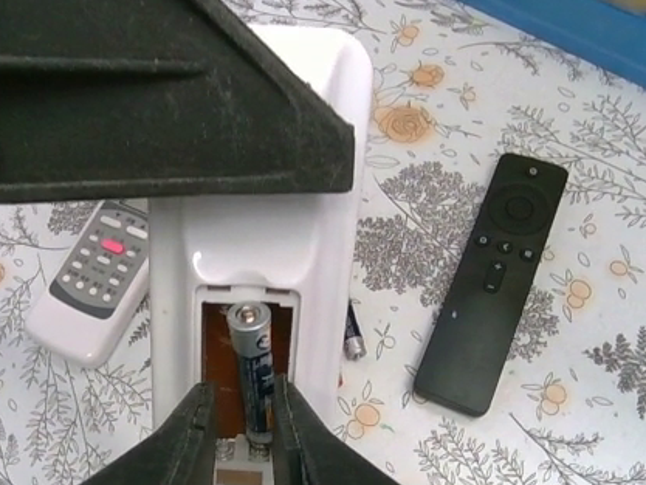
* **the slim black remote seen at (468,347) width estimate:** 4 centimetres
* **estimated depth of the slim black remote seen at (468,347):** 31 centimetres
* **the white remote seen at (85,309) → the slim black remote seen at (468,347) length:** 21 centimetres
